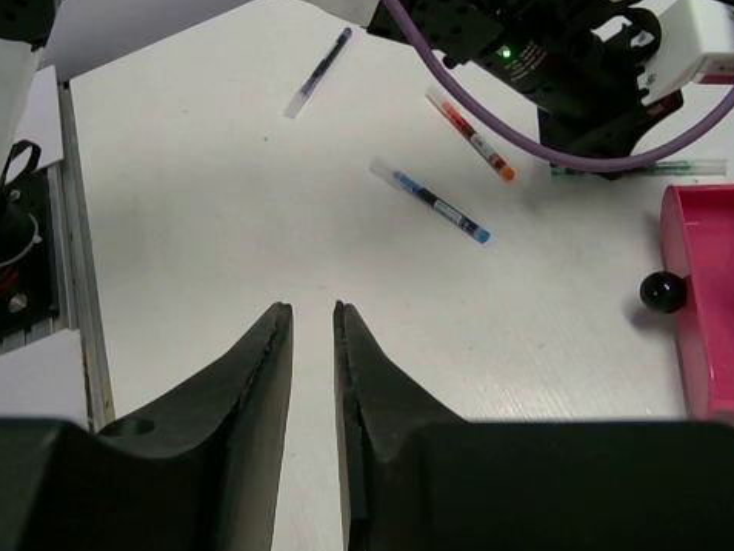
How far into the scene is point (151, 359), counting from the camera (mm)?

526 millimetres

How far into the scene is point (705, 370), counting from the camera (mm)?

392 millimetres

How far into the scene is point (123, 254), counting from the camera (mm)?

593 millimetres

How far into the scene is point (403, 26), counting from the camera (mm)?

347 millimetres

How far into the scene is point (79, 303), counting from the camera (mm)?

572 millimetres

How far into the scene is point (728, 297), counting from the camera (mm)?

451 millimetres

